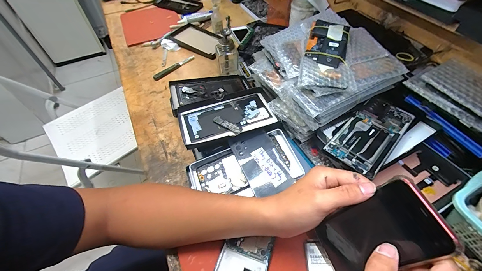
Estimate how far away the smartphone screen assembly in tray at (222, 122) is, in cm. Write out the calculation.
Edge pixels: (179, 129), (268, 103)
True size parallel to the image plane: about 18.0 cm
Size in the image = sqrt((268 - 179)^2 + (129 - 103)^2) = 93 px
Focal length: about 220 px
Distance from the camera = focal length * true size / size in the image = 220 * 18.0 / 93 = 42.6 cm
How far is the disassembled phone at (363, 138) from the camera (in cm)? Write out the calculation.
Edge pixels: (389, 103), (345, 165)
True size parallel to the image plane: about 12.1 cm
Size in the image = sqrt((389 - 345)^2 + (165 - 103)^2) = 76 px
Distance from the camera = focal length * true size / size in the image = 220 * 12.1 / 76 = 35.0 cm
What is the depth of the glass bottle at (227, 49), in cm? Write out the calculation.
Edge pixels: (226, 17), (236, 74)
True size parallel to the image plane: about 14.5 cm
Size in the image = sqrt((236 - 226)^2 + (74 - 17)^2) = 58 px
Distance from the camera = focal length * true size / size in the image = 220 * 14.5 / 58 = 55.0 cm
